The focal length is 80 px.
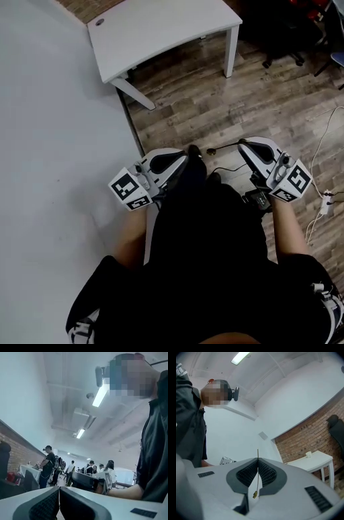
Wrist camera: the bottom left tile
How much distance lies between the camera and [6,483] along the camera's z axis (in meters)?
0.62

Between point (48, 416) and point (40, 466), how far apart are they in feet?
6.68

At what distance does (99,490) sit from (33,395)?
2.08m

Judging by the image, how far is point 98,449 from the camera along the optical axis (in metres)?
5.13

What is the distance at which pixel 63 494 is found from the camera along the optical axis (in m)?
0.08

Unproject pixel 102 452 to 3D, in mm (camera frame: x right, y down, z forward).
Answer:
(1166, 1020, 5106)

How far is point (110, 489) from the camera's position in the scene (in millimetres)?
287

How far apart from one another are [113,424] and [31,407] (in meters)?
3.31

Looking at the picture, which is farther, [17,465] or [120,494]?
[17,465]

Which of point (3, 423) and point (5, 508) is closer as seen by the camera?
point (5, 508)

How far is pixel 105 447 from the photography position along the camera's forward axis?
17.514 feet

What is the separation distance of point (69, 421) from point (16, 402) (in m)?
2.88

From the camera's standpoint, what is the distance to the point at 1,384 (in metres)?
0.61

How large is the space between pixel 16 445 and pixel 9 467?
55.5cm

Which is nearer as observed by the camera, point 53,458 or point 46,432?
point 53,458

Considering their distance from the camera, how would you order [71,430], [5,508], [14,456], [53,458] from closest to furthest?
[5,508], [14,456], [53,458], [71,430]

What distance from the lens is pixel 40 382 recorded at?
5.580 ft

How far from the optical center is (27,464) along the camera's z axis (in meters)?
1.96

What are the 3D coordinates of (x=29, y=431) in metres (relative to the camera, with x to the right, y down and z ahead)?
(-1.356, -0.154, 1.749)

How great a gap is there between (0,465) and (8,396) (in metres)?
1.11

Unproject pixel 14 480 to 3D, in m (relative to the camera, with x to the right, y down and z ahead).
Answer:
(-1.289, 0.852, 1.006)

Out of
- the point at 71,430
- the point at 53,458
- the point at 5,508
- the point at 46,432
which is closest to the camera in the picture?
the point at 5,508

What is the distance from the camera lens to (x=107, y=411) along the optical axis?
310.6cm
